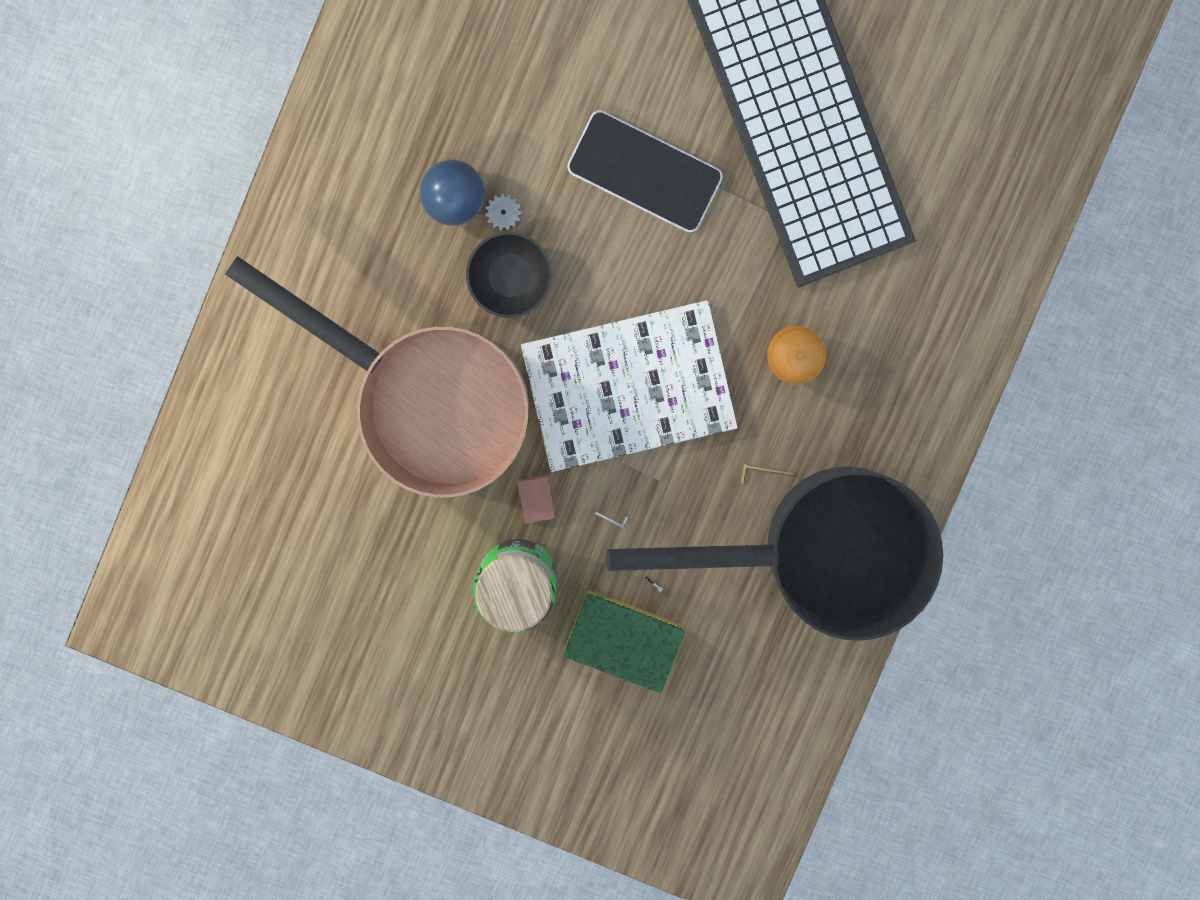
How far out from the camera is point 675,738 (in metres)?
2.036

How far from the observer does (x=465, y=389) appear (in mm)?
2003

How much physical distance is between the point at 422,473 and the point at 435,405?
0.237 feet

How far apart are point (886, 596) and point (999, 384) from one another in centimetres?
25.0

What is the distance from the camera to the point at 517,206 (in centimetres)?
198.4

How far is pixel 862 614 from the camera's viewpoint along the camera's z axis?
6.638 feet

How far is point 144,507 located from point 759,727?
685 mm

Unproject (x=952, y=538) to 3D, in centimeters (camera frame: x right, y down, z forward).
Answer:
(51.1, 12.8, 279.6)

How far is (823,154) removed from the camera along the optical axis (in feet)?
6.482

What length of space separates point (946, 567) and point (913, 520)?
2.652 feet

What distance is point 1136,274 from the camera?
276.9 centimetres

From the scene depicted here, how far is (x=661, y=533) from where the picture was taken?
202.1cm

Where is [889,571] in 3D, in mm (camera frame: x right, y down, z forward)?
(303, 127, 2020)

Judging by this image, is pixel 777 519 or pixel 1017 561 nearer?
pixel 777 519

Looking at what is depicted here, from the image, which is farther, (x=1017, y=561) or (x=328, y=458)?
(x=1017, y=561)

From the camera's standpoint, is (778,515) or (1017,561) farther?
(1017,561)

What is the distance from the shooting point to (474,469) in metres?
2.009
